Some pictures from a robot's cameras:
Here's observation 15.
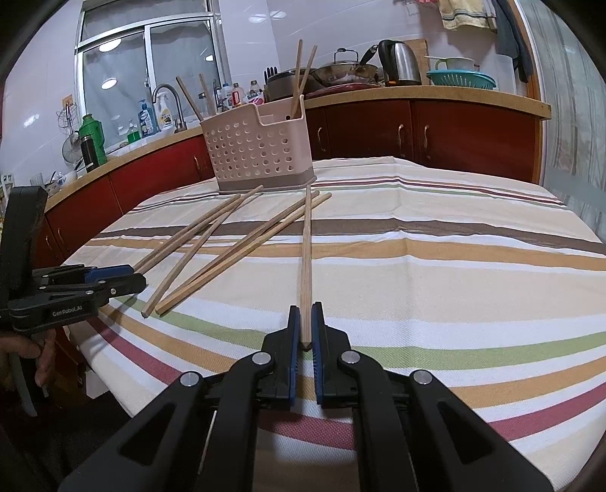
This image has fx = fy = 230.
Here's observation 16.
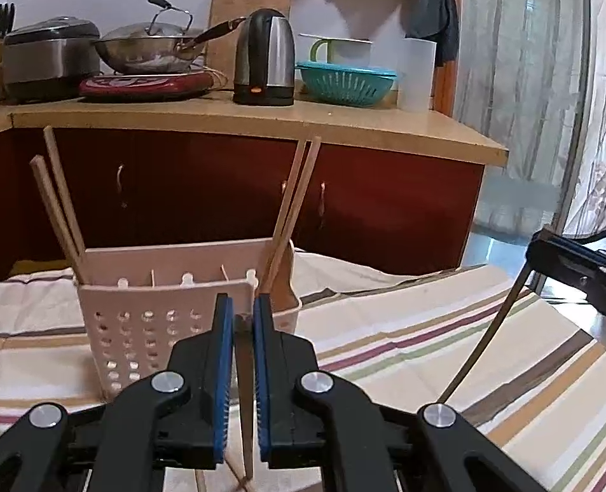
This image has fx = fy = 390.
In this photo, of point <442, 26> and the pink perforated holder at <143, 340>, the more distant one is point <442, 26>.
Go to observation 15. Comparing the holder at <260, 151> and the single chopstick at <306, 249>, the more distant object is the holder.
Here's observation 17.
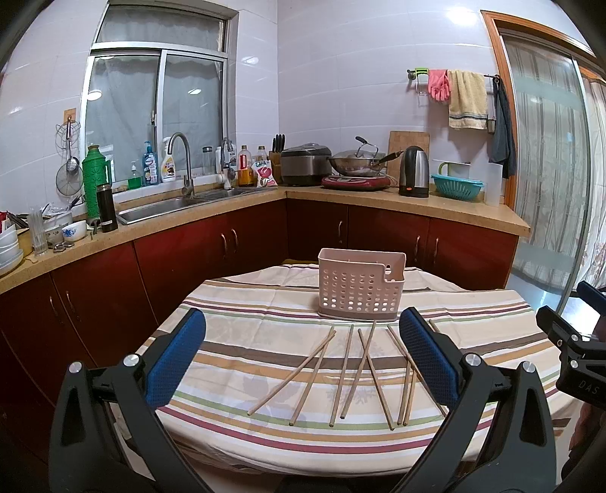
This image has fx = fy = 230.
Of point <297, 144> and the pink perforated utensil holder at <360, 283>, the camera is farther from point <297, 144>.
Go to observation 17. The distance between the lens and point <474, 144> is thirty-eight inches.
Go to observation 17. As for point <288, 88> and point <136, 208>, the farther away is point <288, 88>.
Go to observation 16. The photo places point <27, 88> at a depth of thirty-two inches.
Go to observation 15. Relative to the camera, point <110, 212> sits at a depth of twenty-six inches.
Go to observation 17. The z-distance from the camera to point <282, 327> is nineteen inches.
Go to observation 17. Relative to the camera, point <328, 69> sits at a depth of fifty-three inches.
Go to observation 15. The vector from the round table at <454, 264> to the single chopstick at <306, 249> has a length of five inches.
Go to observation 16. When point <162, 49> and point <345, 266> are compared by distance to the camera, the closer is point <345, 266>.
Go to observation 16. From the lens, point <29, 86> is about thirty-two inches away.
